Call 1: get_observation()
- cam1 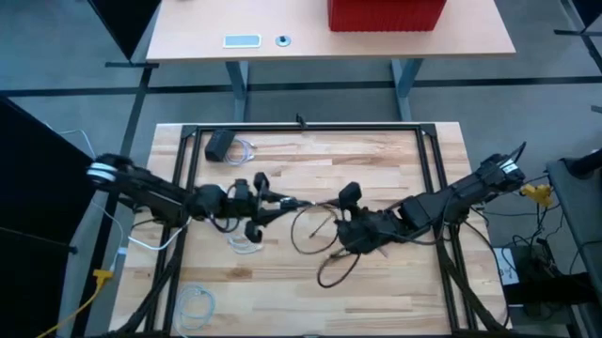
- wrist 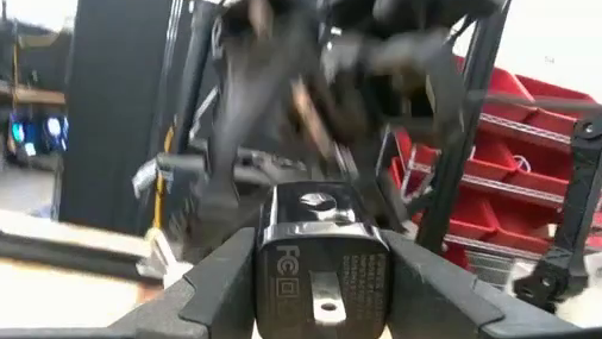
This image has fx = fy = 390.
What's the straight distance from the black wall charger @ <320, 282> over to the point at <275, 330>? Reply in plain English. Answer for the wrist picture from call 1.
The 3D distance between the black wall charger @ <320, 282> and the point at <275, 330> comes to 17 millimeters.
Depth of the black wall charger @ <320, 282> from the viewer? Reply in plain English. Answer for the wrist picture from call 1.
Seen from the camera, the black wall charger @ <320, 282> lies at a depth of 87 millimeters.
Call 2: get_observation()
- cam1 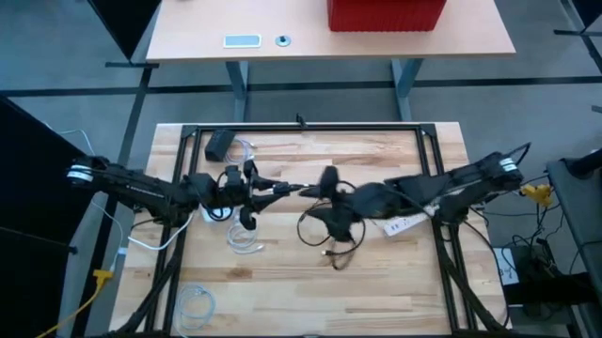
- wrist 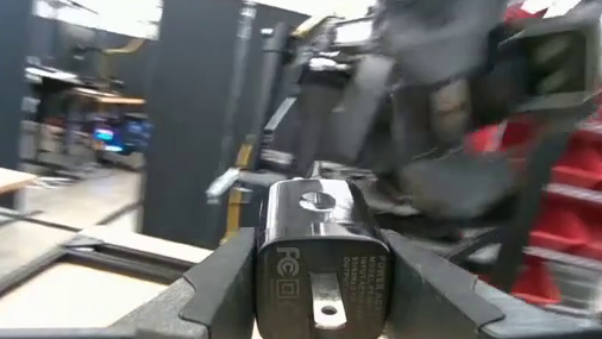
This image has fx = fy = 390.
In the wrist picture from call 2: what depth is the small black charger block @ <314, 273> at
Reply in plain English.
The small black charger block @ <314, 273> is at a depth of 89 millimeters.
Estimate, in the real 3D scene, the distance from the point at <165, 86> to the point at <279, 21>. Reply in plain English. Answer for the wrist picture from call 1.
The estimated distance from the point at <279, 21> to the point at <165, 86> is 2315 millimeters.
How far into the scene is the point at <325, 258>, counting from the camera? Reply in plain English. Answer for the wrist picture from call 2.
The z-distance from the camera to the point at <325, 258> is 88 millimeters.
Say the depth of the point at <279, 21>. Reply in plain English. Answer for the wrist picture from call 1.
The point at <279, 21> is at a depth of 221 millimeters.
